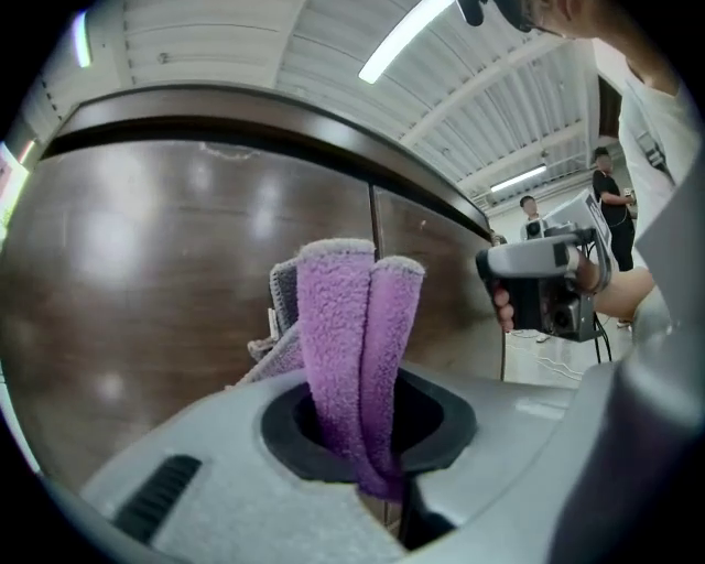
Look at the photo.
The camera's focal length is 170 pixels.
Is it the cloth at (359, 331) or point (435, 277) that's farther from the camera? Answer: point (435, 277)
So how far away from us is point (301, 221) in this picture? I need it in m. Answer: roughly 0.111 m
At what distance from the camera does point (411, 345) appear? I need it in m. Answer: roughly 0.153 m
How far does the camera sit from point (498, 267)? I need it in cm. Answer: roughly 9.9 cm
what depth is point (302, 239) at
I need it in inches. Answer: roughly 4.6 in
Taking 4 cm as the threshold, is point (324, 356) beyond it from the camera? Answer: yep
